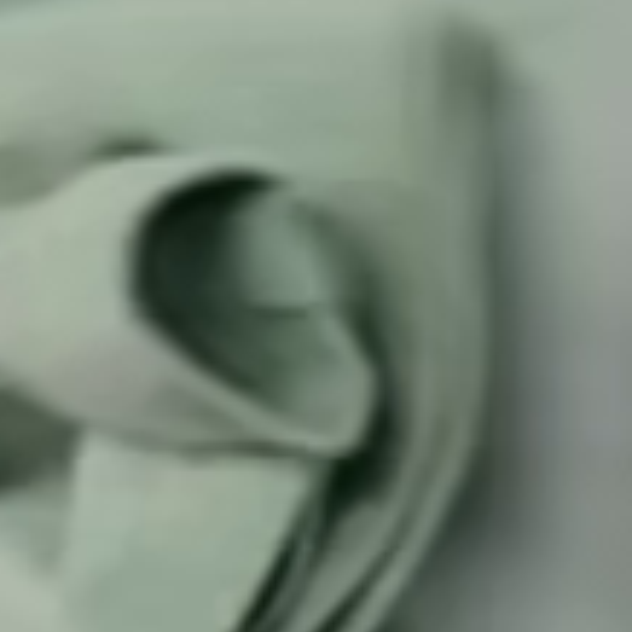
Seen from the camera, pixel 472,182 lies at a depth of 14.0 cm.
The distance between the lens and pixel 240,95 is 14.6 cm.
The scene depth at pixel 629,495 is 14.5 cm.
